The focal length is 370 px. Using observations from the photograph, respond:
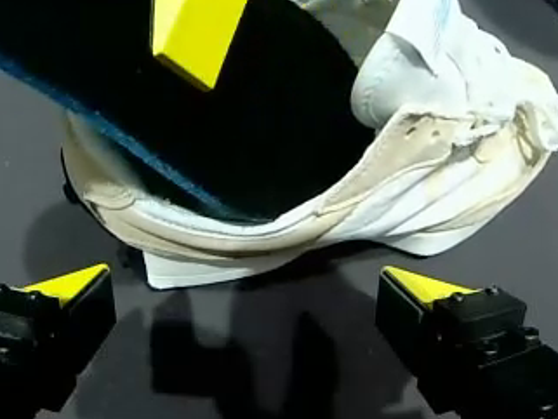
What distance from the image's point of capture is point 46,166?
0.210 meters

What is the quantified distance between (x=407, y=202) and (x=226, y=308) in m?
0.109

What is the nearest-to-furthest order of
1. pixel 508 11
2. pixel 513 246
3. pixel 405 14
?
pixel 405 14, pixel 513 246, pixel 508 11

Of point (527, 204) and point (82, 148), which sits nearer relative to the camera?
point (82, 148)

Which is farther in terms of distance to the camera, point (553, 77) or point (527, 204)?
point (553, 77)

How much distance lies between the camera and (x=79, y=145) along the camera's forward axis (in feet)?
0.355

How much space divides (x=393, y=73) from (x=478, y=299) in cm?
6.6

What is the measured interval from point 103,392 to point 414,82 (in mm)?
211

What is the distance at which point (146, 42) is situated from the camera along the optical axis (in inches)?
2.76

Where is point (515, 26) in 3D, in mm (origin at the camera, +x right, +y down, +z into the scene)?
(243, -168, 280)

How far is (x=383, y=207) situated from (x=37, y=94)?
0.829 ft

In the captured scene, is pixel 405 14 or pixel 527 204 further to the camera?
pixel 527 204

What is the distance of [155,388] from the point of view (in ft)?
0.582

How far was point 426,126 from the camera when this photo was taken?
0.370 feet

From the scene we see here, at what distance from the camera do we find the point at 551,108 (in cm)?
15.3

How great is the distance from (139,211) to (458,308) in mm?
97

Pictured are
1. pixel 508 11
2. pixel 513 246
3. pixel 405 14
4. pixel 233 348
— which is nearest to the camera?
pixel 405 14

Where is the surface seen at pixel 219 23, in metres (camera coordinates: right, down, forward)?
(-0.014, -0.043, 0.077)

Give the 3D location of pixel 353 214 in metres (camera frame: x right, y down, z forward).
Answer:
(0.026, 0.002, 0.126)

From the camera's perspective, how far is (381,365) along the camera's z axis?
7.43 inches

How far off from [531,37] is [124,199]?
385mm

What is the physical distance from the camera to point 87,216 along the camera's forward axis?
0.203m

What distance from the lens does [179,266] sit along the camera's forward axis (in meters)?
0.180
